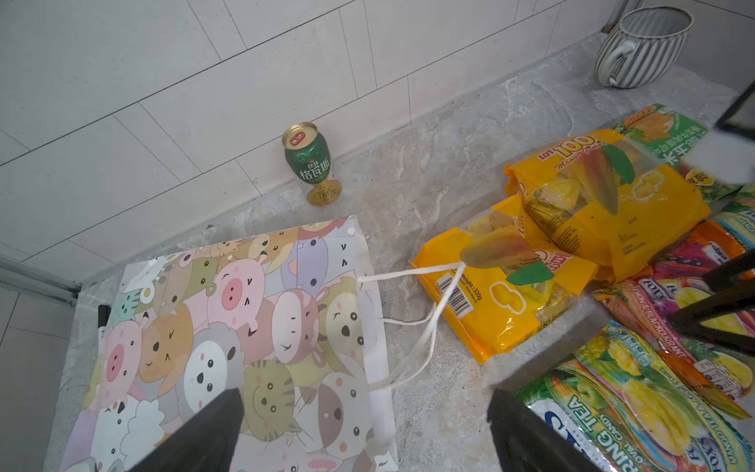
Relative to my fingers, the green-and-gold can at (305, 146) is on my left.
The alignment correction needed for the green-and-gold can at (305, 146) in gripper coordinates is 8 cm left and 5 cm up.
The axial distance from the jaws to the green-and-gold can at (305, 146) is 32 cm.
